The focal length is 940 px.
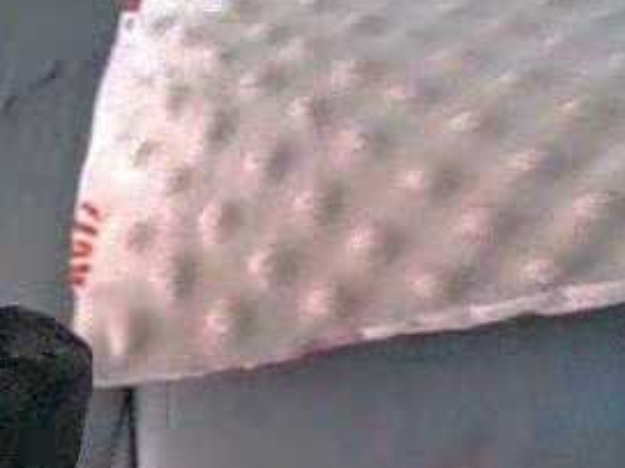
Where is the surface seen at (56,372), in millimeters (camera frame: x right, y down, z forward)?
(-25, 14, 92)

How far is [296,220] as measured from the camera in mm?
239

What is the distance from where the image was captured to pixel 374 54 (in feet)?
0.843

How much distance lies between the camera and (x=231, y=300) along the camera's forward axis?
0.792 ft

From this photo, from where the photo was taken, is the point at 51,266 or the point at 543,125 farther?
the point at 51,266

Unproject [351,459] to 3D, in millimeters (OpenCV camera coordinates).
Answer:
(11, 62, 251)

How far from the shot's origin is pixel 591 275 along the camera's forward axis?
0.212 meters

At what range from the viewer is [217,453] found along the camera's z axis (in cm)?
26.1

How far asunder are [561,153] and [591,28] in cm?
4.2

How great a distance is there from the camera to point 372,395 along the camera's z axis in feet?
0.822

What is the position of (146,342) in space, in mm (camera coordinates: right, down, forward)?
(-45, 30, 251)

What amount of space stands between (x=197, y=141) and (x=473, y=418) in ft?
0.349

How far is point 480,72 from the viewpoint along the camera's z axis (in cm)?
24.2

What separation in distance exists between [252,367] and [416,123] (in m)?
0.081

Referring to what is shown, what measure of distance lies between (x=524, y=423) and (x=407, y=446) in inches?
1.25

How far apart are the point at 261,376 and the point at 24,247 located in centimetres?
10.9

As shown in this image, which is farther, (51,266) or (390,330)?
(51,266)

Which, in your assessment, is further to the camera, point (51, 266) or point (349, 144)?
point (51, 266)

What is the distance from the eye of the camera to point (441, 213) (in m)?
0.226

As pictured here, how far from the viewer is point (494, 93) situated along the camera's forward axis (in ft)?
0.776
